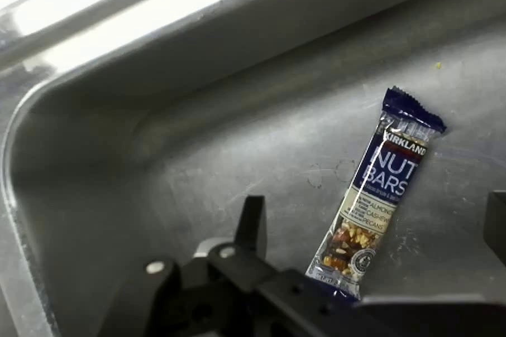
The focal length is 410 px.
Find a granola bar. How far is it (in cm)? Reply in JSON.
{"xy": [373, 201], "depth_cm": 28.3}
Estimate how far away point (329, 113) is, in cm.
30.0
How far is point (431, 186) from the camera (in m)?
0.29
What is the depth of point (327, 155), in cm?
30.4
